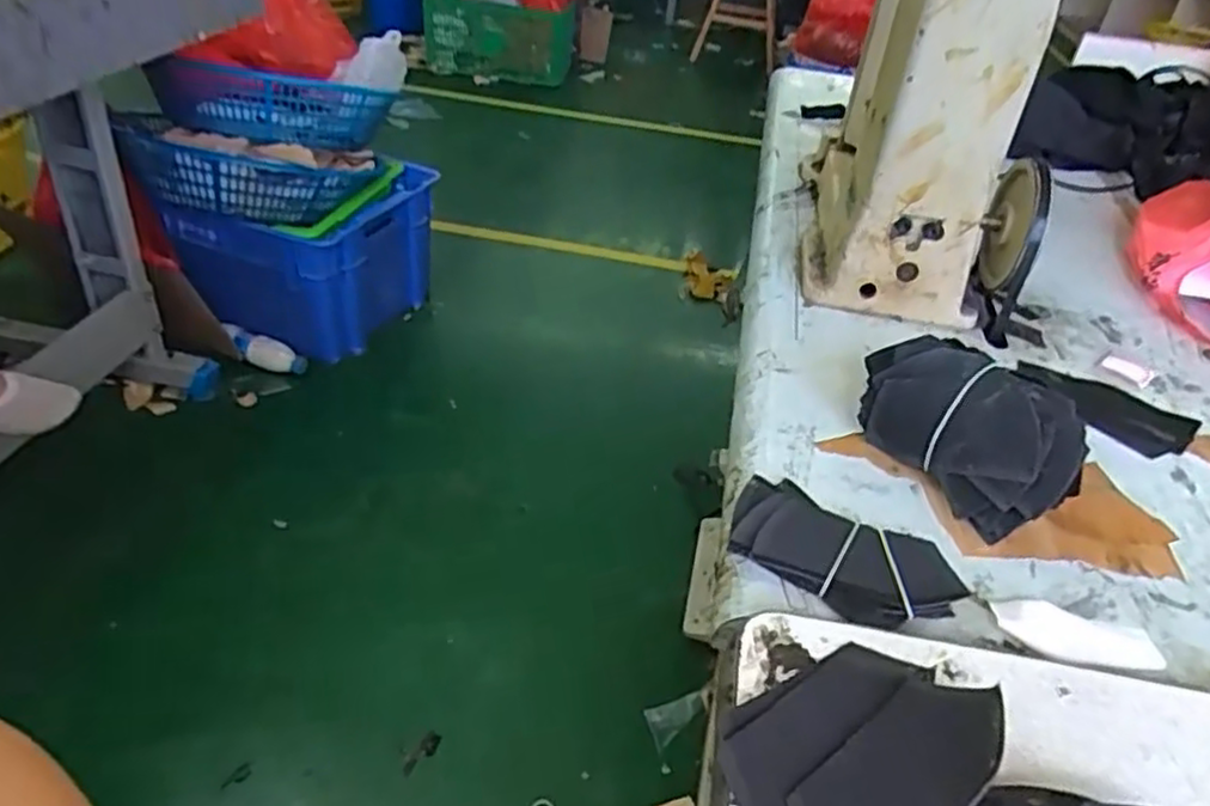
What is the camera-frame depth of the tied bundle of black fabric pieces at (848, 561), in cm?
50.5
